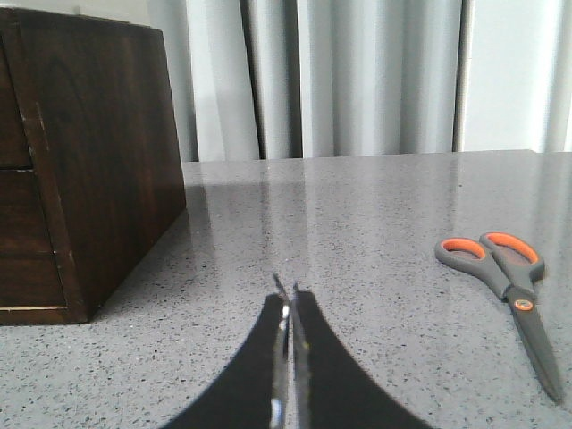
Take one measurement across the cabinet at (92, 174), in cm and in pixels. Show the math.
Actual size ≈ 22.0 cm
Opposite edges: (92, 18), (92, 317)
Size in the image = 317 - 18 = 299 px
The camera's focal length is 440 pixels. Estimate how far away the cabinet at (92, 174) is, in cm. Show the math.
Depth = focal length × actual size / size in the image = 440 × 22.0 / 299 = 32.4 cm
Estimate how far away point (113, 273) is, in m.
0.35
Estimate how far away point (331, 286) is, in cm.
34.3
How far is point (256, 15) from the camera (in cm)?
68.3
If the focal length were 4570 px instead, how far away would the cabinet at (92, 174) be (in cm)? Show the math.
Depth = focal length × actual size / size in the image = 4570 × 22.0 / 299 = 336.3 cm
